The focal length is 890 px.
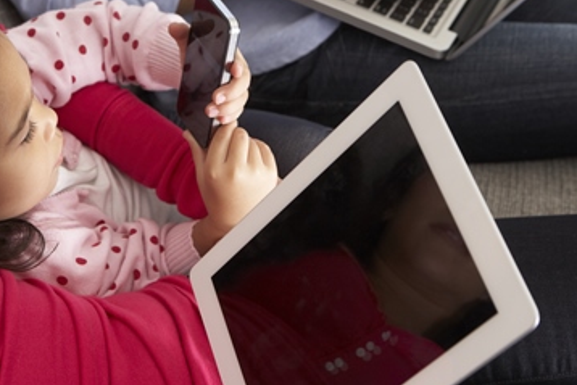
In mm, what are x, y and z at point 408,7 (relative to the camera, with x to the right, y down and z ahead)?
(179, -277, 1328)

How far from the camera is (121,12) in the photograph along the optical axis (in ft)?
3.57

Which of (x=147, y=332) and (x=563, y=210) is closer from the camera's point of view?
(x=147, y=332)

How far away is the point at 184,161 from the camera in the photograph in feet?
3.38

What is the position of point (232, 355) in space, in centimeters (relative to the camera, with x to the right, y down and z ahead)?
(-5, 14, 77)

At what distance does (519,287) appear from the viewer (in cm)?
58

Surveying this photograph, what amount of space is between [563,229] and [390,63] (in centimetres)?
38

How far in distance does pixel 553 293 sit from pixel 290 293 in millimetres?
369

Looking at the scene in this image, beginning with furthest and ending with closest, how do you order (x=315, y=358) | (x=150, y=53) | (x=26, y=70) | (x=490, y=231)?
1. (x=150, y=53)
2. (x=26, y=70)
3. (x=315, y=358)
4. (x=490, y=231)

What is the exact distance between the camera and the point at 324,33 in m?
1.32

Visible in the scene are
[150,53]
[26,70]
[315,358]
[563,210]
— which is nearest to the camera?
[315,358]

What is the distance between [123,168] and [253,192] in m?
0.24

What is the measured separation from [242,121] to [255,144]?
192 millimetres

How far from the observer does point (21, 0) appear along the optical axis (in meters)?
1.19

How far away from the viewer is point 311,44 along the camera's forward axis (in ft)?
4.29

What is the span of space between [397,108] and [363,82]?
646mm

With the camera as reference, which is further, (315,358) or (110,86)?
(110,86)

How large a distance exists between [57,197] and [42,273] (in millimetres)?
101

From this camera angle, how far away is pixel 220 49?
836mm

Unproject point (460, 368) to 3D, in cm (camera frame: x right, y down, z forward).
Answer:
(11, 12, 60)

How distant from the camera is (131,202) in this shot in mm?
1095

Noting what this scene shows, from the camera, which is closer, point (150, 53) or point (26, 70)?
point (26, 70)

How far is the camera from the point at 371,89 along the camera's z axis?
4.30 feet
